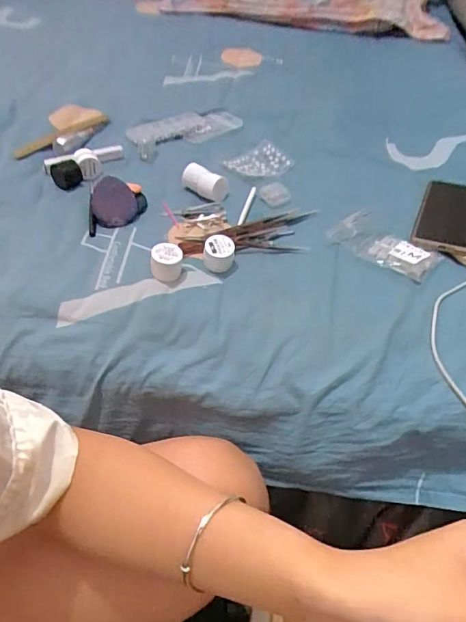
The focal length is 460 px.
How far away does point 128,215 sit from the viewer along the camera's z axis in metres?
0.57

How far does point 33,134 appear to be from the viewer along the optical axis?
2.362 ft

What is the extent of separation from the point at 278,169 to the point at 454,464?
1.477 ft

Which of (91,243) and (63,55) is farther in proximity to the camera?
(63,55)

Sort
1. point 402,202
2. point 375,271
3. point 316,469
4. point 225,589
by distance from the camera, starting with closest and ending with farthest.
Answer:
point 225,589 → point 316,469 → point 375,271 → point 402,202

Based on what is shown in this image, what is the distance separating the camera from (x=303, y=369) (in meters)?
0.46

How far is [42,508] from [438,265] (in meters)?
0.47

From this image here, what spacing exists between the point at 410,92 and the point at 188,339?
71.3cm

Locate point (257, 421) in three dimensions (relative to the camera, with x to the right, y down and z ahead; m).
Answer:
(0.025, 0.111, 0.462)

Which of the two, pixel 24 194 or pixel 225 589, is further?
pixel 24 194

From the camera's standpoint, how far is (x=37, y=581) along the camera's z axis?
0.35m

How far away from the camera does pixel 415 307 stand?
19.13 inches

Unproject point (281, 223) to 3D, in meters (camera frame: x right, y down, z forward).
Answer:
(0.060, -0.110, 0.578)

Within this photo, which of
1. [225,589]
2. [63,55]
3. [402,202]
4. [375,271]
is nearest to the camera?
[225,589]

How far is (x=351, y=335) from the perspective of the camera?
0.48m

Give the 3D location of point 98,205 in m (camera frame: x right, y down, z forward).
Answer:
(-0.169, -0.132, 0.576)

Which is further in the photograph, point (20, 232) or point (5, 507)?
point (20, 232)

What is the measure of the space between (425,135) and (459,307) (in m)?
0.41

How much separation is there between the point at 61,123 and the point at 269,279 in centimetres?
48.5

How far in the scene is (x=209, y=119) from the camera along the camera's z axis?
76.7cm

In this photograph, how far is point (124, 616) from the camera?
34.1 centimetres

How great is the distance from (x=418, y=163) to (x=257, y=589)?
64.5cm

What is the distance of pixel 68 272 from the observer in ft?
1.70
